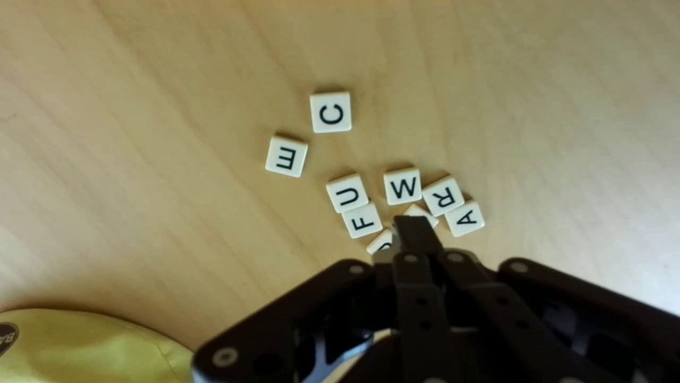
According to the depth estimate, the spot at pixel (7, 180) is 202 mm from the camera.
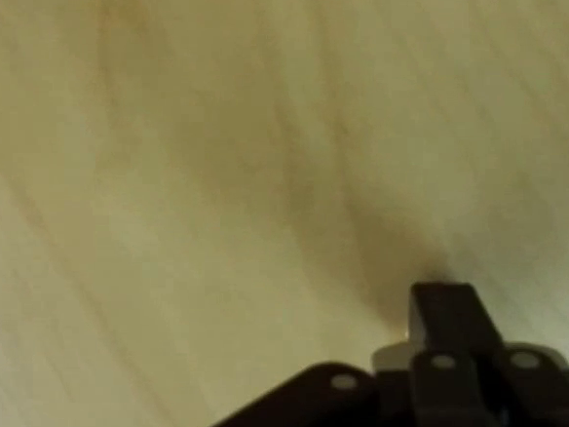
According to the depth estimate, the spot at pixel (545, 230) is 165 mm from the camera.
